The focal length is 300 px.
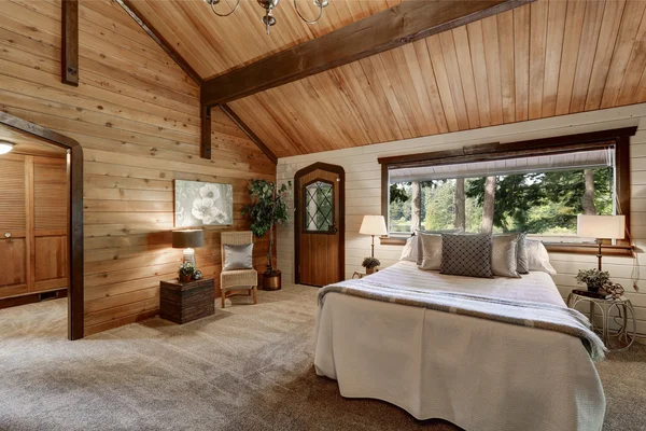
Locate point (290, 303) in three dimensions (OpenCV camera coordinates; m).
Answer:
(-0.46, 1.24, 4.26)

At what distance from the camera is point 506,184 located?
392cm

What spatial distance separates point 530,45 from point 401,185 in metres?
2.31

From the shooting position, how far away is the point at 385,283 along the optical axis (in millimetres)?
2572

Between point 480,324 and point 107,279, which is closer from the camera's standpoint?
point 480,324

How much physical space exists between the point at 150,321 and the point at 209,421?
224 centimetres

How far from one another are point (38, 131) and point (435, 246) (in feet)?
13.4

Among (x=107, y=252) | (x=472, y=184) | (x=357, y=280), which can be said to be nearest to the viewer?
(x=357, y=280)

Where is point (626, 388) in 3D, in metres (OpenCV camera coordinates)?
(2.19, 1.25, 2.18)

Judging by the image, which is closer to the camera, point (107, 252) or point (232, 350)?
point (232, 350)

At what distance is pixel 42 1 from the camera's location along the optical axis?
294cm

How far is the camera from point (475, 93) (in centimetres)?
341

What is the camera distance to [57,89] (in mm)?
3027

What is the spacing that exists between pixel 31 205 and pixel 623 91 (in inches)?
293

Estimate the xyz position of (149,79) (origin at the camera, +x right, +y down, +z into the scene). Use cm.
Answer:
(-218, -171, 379)

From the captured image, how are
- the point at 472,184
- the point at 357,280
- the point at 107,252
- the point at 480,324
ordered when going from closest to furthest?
the point at 480,324
the point at 357,280
the point at 107,252
the point at 472,184

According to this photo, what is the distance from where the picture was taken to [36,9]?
290 cm

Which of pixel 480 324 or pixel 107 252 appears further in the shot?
pixel 107 252

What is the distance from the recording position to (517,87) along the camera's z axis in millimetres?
3238

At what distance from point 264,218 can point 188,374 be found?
2942 mm

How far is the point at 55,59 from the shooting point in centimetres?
303

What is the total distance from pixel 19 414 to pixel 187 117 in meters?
3.49

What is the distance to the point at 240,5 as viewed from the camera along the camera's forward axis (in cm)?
317
